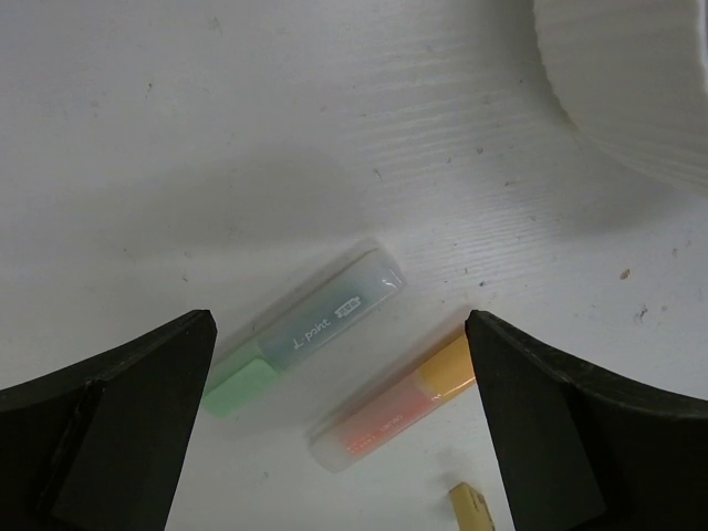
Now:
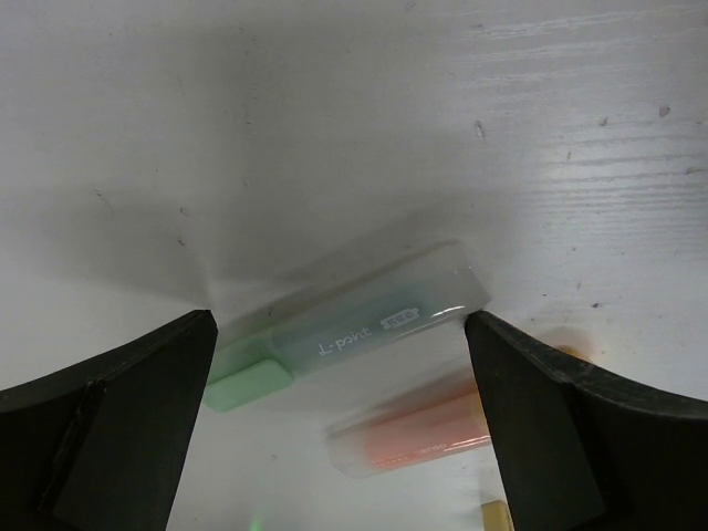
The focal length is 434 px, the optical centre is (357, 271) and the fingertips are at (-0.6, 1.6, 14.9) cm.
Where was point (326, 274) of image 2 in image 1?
[291, 288]
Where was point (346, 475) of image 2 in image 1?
[329, 469]
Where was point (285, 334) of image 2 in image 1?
[267, 337]
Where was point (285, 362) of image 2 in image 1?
[269, 360]
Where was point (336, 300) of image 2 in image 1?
[302, 305]
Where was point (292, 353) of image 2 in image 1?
[274, 351]
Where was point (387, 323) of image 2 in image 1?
[340, 312]
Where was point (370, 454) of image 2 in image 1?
[345, 440]
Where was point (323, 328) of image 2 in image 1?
[295, 327]
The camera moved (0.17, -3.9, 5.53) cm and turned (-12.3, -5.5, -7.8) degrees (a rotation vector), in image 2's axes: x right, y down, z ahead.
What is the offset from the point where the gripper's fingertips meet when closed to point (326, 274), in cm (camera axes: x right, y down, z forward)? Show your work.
Same point in image 1: (291, 288)
Lens distortion: small
With the camera's turn undone = (291, 288) rotated by (12.3, 5.5, 7.8) degrees = (337, 188)
Parallax in y = 188 - 274 = -86 px
Pixels from centre = 188 - 271 = -83 px
Depth = (focal length * move down - pixels from centre * move ahead) / parallax = (434 * (-3.9) - (-83) * 5.53) / (-86) = (-1692.6 - (-458.99)) / (-86) = -1233.61 / (-86) = 14.3 cm
Right of the camera = (x - centre x) * depth / focal length = (326 - 357) * 14.3 / 434 = -1.0 cm
Down from the camera = (y - centre y) * depth / focal length = (274 - 271) * 14.3 / 434 = 0.1 cm
From the fingertips = (right, down, depth) - fingertips = (-1.0, 0.1, 14.3) - (-0.6, 1.6, 14.9) = (-0.4, -1.5, -0.6) cm
Between the fingers? maybe
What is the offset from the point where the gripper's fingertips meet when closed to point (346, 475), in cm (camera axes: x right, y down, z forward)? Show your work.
Same point in image 1: (329, 469)
Lens distortion: small
With the camera's turn undone = (329, 469) rotated by (12.3, 5.5, 7.8) degrees = (353, 362)
Parallax in y = 362 - 475 = -113 px
Pixels from centre = 362 - 271 = 91 px
Depth = (focal length * move down - pixels from centre * move ahead) / parallax = (434 * (-3.9) - 91 * 5.53) / (-113) = (-1692.6 - 503.23) / (-113) = -2195.83 / (-113) = 19.4 cm
Right of the camera = (x - centre x) * depth / focal length = (346 - 357) * 19.4 / 434 = -0.5 cm
Down from the camera = (y - centre y) * depth / focal length = (475 - 271) * 19.4 / 434 = 9.1 cm
From the fingertips = (right, down, depth) - fingertips = (-0.5, 9.1, 19.4) - (-0.6, 1.6, 14.9) = (0.1, 7.5, 4.5) cm
Between the fingers? no
